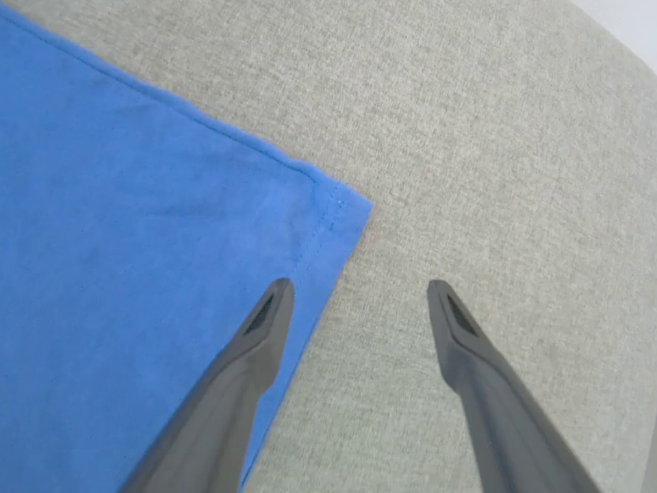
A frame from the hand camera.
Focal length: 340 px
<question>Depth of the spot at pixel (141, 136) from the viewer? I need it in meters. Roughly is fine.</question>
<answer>I'd say 0.13 m.</answer>
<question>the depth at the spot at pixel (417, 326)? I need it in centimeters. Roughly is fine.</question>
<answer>15 cm or so.</answer>
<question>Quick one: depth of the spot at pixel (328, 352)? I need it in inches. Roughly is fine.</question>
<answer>It's about 6 in away.</answer>
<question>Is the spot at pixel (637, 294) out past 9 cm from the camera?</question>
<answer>yes</answer>
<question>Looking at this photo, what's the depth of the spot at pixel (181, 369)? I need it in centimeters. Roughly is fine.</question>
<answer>I'd estimate 13 cm.</answer>
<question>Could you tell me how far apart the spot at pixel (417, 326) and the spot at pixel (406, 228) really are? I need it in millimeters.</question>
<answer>That's roughly 46 mm.</answer>
